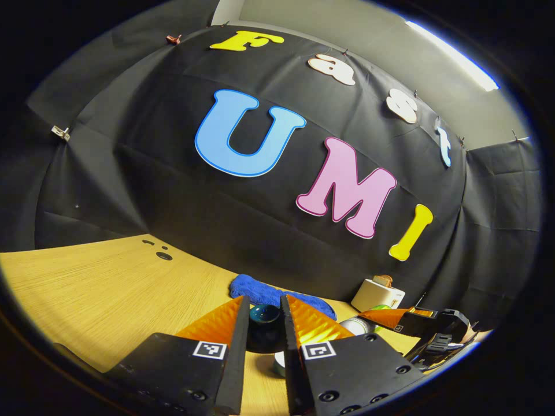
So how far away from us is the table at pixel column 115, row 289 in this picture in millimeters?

About 198 mm.

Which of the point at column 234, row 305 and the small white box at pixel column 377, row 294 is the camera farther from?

The small white box at pixel column 377, row 294.

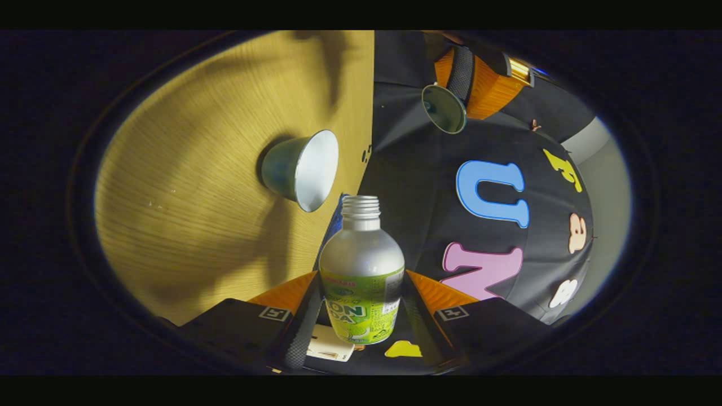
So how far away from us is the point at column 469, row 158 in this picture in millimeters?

About 525 mm.

